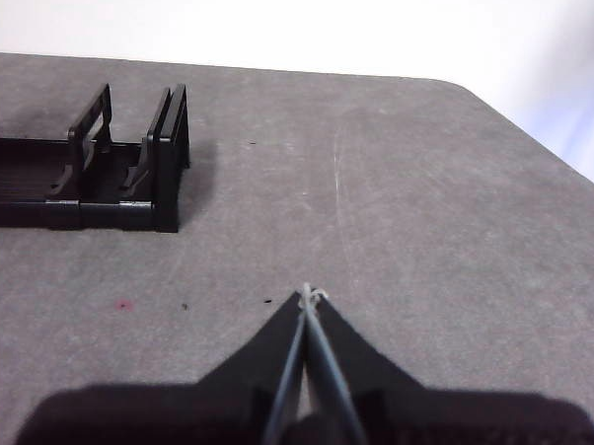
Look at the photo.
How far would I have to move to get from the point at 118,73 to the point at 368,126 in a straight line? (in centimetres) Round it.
About 36 centimetres

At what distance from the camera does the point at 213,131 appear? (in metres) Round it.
About 0.51 metres

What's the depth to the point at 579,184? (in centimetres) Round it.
About 49 centimetres

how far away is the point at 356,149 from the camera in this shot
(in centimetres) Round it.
About 51 centimetres

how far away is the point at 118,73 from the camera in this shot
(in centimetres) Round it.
About 64 centimetres

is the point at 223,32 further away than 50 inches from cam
No

